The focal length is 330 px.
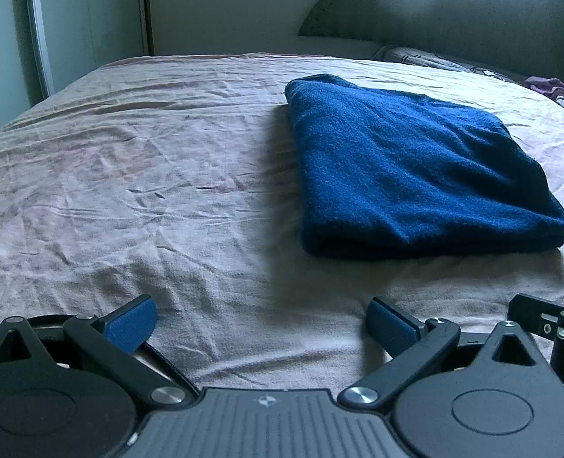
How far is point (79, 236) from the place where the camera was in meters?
0.187

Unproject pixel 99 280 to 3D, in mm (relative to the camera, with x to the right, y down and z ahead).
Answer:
(-100, 29, 158)

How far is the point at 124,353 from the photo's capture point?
0.241 ft

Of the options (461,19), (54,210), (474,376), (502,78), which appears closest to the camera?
(474,376)

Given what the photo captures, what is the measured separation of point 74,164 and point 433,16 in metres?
1.671

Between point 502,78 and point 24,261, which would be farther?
point 502,78

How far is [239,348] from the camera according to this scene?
135mm

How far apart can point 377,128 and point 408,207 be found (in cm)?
8.1

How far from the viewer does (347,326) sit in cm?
14.5

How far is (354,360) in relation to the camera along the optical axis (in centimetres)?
13.0

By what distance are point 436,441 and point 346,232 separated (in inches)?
4.84

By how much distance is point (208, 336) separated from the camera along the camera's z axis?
0.454 feet

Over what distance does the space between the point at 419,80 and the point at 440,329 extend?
0.636 meters

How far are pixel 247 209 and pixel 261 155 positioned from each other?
8.1 centimetres

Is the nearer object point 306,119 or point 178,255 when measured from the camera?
point 178,255

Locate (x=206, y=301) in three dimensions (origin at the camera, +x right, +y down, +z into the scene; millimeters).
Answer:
(-36, 35, 154)

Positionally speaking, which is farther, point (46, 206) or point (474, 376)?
point (46, 206)

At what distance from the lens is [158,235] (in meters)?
0.191

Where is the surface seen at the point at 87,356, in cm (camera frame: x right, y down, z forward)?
(-5.1, 3.4, 7.1)

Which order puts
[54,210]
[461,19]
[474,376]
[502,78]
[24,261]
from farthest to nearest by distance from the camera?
[461,19], [502,78], [54,210], [24,261], [474,376]

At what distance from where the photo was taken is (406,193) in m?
0.196

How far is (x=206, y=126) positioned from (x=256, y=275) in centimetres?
22.1

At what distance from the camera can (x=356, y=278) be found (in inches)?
6.58
